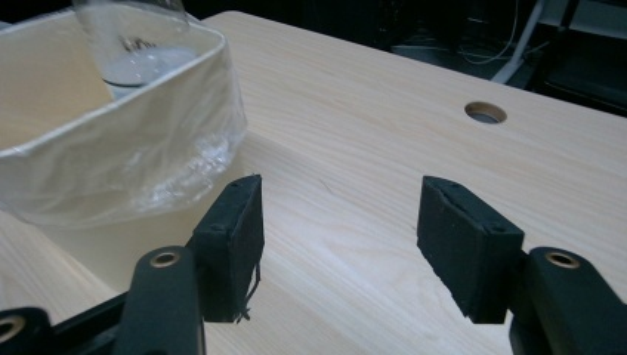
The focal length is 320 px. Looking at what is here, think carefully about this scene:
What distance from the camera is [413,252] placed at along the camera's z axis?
26.3 centimetres

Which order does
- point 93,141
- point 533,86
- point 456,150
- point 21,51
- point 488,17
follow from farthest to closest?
point 488,17 > point 533,86 > point 456,150 > point 21,51 > point 93,141

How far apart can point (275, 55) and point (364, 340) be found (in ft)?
1.459

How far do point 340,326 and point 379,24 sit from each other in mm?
1885

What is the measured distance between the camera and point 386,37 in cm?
187.6

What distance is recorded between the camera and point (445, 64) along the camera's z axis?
5.927ft

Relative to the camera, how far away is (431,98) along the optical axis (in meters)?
0.426

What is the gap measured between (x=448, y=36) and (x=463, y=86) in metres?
1.685

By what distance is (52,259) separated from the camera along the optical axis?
26.0 centimetres

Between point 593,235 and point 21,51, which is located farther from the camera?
point 593,235

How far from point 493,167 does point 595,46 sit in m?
1.065

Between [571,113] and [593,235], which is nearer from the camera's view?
[593,235]

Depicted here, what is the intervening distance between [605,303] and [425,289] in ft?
0.654

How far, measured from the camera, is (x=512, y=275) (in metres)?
0.070

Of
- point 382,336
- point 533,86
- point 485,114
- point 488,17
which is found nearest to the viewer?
point 382,336

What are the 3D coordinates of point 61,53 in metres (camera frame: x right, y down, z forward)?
(-0.205, -0.100, 0.259)

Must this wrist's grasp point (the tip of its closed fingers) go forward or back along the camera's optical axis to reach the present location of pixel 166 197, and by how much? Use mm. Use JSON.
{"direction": "forward", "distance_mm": 82}

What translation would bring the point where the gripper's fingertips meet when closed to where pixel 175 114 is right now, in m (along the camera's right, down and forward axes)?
(-0.090, -0.043, 0.077)

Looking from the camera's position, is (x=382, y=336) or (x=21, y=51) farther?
(x=21, y=51)

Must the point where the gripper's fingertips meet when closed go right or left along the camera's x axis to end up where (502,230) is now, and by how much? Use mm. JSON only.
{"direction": "right", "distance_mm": 32}

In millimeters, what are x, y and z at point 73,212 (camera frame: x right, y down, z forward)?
(-124, 18, 165)

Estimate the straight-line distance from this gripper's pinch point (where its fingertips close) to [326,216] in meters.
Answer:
0.179

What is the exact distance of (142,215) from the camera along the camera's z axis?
0.616 feet

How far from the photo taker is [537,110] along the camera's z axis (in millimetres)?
404

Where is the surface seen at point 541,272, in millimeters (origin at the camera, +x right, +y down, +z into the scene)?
(44, 18, 61)

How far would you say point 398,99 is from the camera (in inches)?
16.64

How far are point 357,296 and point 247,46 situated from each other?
462 millimetres
